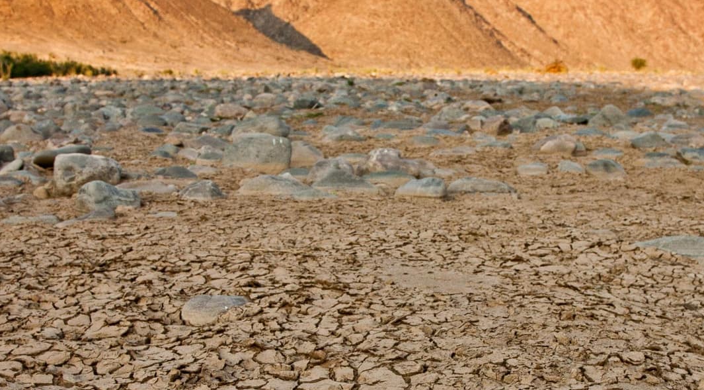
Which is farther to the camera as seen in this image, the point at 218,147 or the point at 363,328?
the point at 218,147

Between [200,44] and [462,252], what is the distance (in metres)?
30.4

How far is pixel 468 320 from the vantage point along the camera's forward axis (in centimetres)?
202

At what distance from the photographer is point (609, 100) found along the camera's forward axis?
27.9 feet

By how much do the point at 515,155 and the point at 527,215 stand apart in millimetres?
1697

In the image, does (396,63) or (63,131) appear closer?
(63,131)

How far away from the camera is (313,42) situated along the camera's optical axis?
41.6m

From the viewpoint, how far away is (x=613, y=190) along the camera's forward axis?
3722mm

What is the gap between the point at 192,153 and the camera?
4723 mm

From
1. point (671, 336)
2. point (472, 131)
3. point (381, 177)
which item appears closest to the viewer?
point (671, 336)

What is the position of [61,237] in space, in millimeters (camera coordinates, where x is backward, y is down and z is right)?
(-2839, 149, -1017)

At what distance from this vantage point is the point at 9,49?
25.8 meters

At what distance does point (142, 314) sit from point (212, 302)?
0.18 m

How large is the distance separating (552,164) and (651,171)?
54cm

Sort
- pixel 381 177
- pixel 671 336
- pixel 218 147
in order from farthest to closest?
pixel 218 147
pixel 381 177
pixel 671 336

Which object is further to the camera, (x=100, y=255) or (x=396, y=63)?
(x=396, y=63)

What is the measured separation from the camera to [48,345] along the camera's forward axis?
191 centimetres

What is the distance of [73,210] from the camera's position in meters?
3.31

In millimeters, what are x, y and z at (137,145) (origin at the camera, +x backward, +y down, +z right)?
(-5277, -327, -1402)

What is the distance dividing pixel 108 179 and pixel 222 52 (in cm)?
2786

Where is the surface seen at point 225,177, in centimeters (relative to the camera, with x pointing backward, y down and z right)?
(-410, -9, -65)

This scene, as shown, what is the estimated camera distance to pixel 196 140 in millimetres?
5163

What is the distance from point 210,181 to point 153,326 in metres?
1.74
